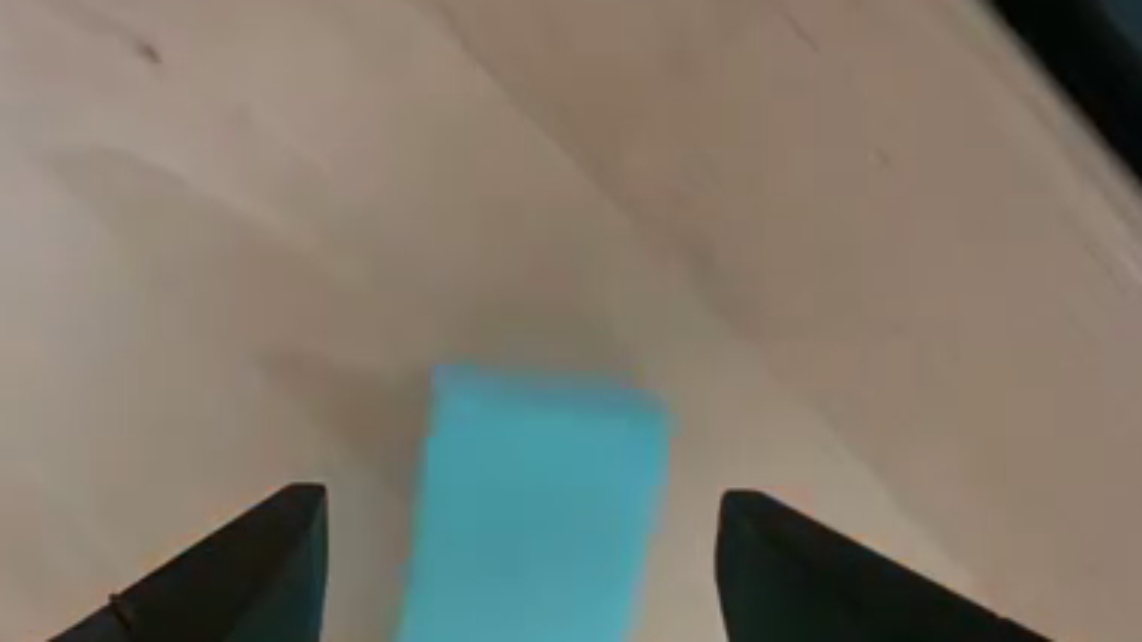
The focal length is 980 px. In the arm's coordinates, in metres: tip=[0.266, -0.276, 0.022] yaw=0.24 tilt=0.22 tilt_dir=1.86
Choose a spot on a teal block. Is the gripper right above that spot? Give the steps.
Teal block: at (516, 601)
Spot straight below the gripper: (518, 496)
Gap right in the picture ≈ 0.001 m
Gap up in the picture ≈ -0.015 m
Picture right, in the arm's axes = (cos(yaw), sin(yaw)) = (cos(0.24), sin(0.24)) = (0.971, 0.238)
Picture up, in the arm's axes = (-sin(yaw), cos(yaw)) = (-0.238, 0.971)
Move = gap right * picture right + gap up * picture up = 0.001 * (0.971, 0.238) + (-0.015) * (-0.238, 0.971) = (0.005, -0.014) m
Goal = tip + move = (0.266, -0.276) + (0.005, -0.014) = (0.271, -0.290) m
Distance to move = sqrt(0.005^2 + (-0.014)^2) = 0.015 m
Lined up (within 0.02 m)? 0.015 < 0.02, so yes
